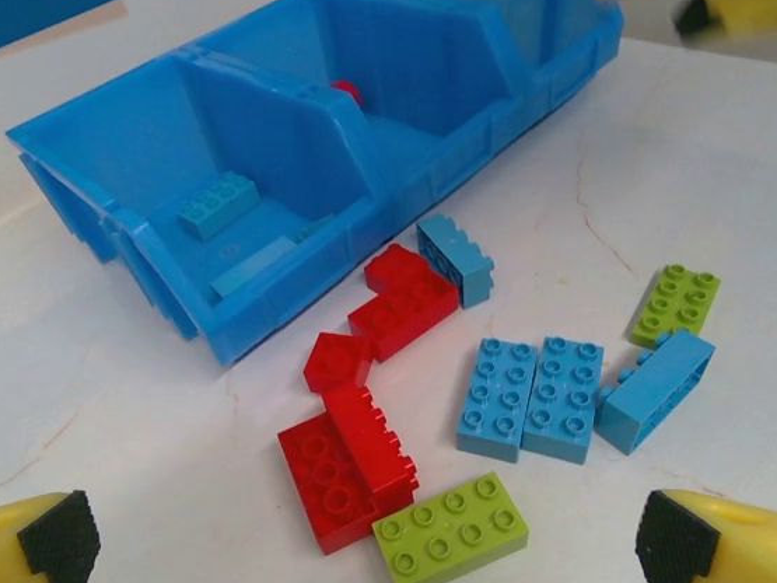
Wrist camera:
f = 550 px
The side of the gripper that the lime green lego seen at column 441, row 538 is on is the right.
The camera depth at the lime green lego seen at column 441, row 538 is 24 centimeters.
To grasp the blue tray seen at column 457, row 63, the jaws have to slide right.
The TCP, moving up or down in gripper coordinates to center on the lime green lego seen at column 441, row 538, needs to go 12 centimeters down.
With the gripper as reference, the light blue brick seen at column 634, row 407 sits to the right.
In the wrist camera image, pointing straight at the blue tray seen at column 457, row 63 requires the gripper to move up.
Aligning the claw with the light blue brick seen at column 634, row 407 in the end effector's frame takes 13 centimeters to the right and 8 centimeters down.
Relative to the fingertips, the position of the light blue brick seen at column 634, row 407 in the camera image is higher.
